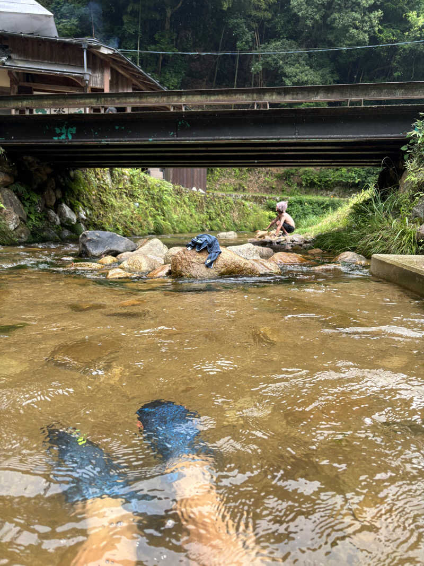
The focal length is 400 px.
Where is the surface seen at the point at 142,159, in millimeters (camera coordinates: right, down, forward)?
(-2172, -3861, 12422)

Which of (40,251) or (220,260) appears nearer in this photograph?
(220,260)

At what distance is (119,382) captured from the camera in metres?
2.30

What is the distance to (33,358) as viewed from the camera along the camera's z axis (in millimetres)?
2635

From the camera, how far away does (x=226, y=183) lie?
116ft

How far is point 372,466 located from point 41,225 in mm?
12119

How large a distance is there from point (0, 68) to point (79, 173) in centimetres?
535

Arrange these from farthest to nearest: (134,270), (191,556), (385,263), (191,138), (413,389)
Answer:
(191,138) → (134,270) → (385,263) → (413,389) → (191,556)

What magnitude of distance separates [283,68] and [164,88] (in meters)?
19.8

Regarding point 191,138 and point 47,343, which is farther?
point 191,138

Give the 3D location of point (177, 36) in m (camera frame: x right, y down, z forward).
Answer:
(-3.55, -25.17, 40.41)

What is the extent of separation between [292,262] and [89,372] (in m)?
6.49

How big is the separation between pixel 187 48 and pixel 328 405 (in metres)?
45.5

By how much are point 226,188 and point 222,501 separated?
34845mm

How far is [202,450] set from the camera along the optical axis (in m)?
1.65

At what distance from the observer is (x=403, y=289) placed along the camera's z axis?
17.4ft

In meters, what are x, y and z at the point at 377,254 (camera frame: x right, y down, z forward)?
(2.76, -0.47, 6.60)

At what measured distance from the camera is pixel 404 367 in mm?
2516

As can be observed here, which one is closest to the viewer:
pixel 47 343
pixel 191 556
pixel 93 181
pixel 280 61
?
pixel 191 556

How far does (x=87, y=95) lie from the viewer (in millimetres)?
9477

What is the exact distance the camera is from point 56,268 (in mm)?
7160

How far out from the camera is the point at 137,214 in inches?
628

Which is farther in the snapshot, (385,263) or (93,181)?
(93,181)
